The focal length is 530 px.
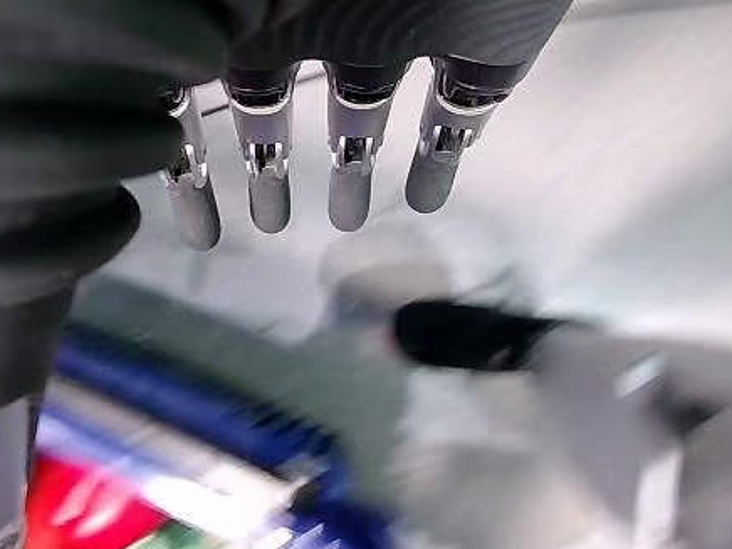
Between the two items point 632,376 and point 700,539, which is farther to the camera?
point 632,376

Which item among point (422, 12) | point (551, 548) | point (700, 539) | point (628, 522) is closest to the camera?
point (422, 12)

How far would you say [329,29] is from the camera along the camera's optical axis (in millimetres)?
92

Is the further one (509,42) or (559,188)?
(559,188)

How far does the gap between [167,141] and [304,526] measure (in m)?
0.171

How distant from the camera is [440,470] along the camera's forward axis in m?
0.544

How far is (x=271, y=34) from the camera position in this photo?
8.8 cm

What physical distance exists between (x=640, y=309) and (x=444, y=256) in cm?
18.7

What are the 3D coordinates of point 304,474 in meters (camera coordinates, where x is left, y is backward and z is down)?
(0.025, -0.211, 0.082)

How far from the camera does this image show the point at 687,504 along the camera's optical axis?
17.0cm

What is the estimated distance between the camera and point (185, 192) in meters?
0.172

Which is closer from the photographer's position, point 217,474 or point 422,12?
point 422,12

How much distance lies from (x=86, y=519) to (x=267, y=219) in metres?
0.245

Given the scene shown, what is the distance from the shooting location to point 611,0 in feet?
1.841

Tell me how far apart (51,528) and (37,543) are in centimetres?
1.4

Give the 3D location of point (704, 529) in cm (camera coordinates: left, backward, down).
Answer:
(-9.6, -15.8, 7.3)

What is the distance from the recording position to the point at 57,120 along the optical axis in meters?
0.046

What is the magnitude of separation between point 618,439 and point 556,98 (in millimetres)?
394

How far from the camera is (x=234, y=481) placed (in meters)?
0.198

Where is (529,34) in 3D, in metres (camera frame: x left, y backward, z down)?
(-0.028, -0.106, -0.042)

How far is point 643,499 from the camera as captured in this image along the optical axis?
20.8 cm

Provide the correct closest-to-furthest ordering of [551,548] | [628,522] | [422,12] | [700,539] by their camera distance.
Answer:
[422,12], [700,539], [628,522], [551,548]

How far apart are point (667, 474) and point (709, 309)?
0.384 m
